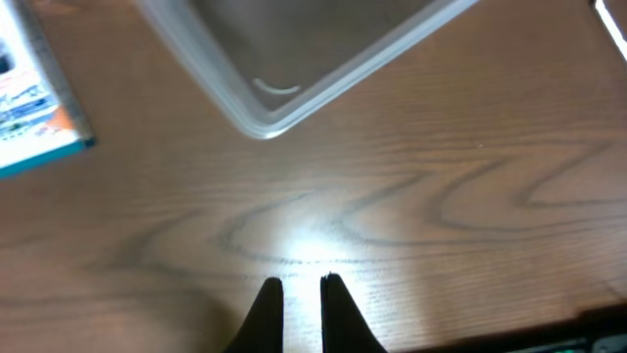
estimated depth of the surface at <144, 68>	0.268 m
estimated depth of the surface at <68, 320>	0.307 m
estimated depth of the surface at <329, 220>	0.310 m
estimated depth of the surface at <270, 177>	0.296 m
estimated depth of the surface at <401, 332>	0.343 m
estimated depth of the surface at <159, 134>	0.280 m
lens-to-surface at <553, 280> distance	0.347 m
